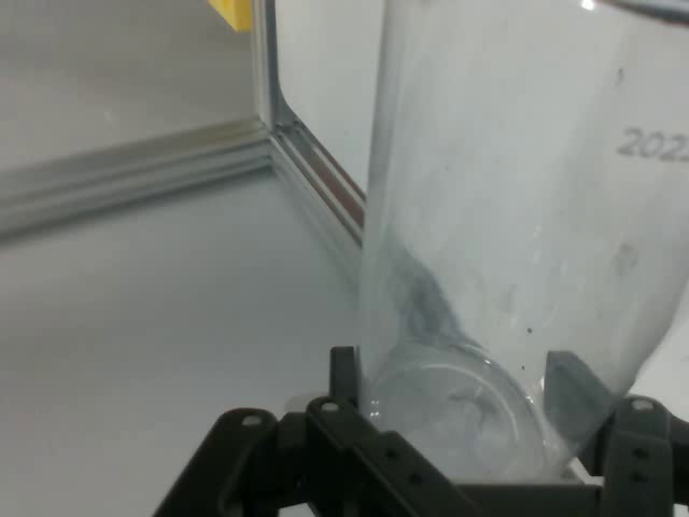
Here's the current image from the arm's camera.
Prompt: Depth to pixel (118, 371), please.
Response: The depth is 0.732 metres.

Prompt: How far back from pixel (270, 383) is pixel (14, 74) along the optical axis?
Response: Roughly 0.414 metres farther from the camera.

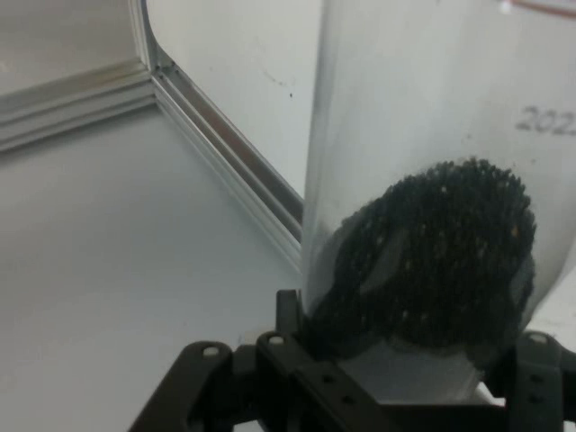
Prompt: Depth to pixel (92, 263), please.
Response: The depth is 0.725 metres.

Prompt: How far back from pixel (73, 337) is pixel (193, 110) along the optical axis?
Response: Roughly 0.221 metres farther from the camera.

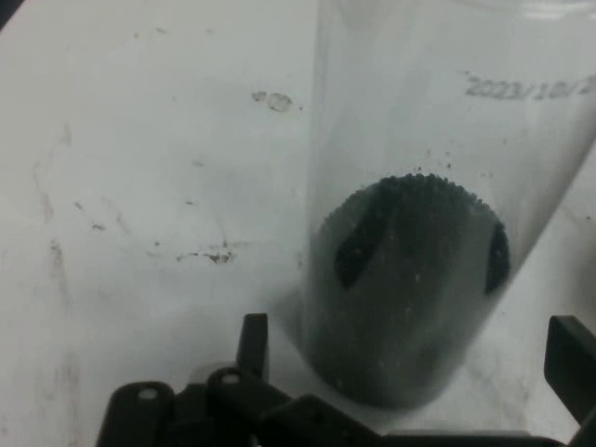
Prompt: Depth to the jar at (424, 212), please.
Response: The depth is 0.138 metres.

Prompt: How far back from pixel (288, 325) is pixel (79, 3) along the optical axis?
Response: Roughly 0.117 metres farther from the camera.

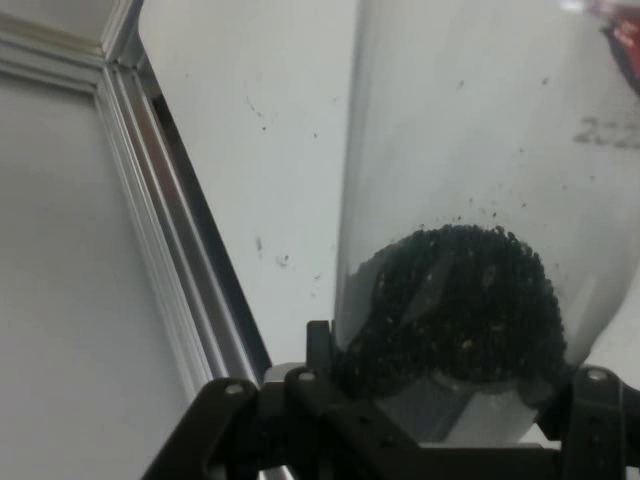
Prompt: Depth to pixel (264, 249), please.
Response: The depth is 0.489 metres.

Prompt: How far back from pixel (223, 160) is pixel (82, 186) along the optical axis?
Response: Roughly 0.240 metres farther from the camera.

